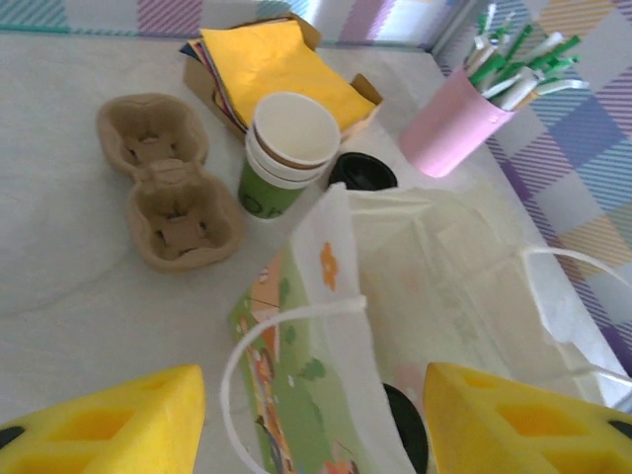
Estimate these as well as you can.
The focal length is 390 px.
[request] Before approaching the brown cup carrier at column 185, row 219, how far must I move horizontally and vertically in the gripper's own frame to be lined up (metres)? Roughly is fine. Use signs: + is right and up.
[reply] (-0.14, -0.10)
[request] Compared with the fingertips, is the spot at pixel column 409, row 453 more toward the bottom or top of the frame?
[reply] bottom
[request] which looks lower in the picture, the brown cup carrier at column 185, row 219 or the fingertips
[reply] the fingertips
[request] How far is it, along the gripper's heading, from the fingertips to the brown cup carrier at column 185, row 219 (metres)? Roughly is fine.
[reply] 0.33
